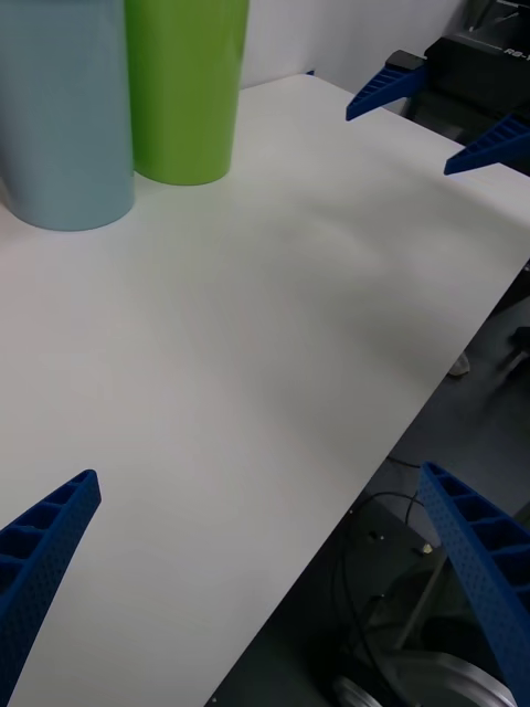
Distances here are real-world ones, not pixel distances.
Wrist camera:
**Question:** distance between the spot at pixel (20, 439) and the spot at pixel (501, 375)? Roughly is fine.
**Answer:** ~159 cm

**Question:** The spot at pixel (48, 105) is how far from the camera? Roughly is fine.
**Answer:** ~39 cm

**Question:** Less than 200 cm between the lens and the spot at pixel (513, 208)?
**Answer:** yep

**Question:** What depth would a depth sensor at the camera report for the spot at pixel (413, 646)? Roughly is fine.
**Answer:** ~50 cm

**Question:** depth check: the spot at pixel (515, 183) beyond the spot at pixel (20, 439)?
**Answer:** yep

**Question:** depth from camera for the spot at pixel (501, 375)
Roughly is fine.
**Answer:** ~154 cm

